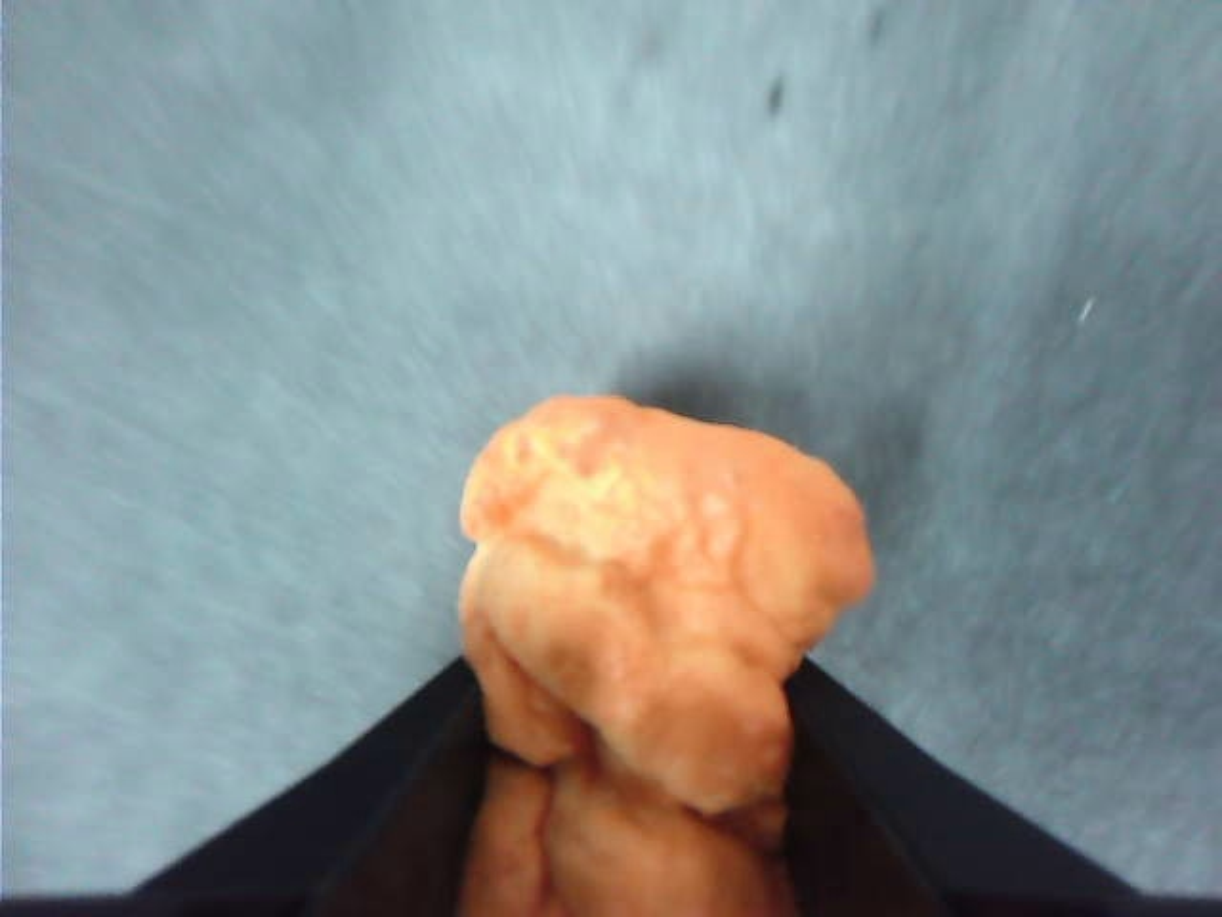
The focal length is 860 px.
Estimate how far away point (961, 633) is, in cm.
14.3
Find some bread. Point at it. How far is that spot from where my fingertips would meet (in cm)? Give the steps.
Where the fingertips would meet: pixel (633, 662), depth: about 12.3 cm
Bread: pixel (652, 574), depth: about 9.2 cm
Ahead = object depth - fingertip depth = 9.2 - 12.3 = -3.1 cm
Right of the fingertips: about 0.2 cm
Down from the fingertips: about -1.7 cm
Straight-line distance = sqrt(ahead^2 + right^2 + down^2) = sqrt((-3.1)^2 + 0.2^2 + (-1.7)^2) = 3.5 cm
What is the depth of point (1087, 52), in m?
0.15
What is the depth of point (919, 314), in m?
0.15
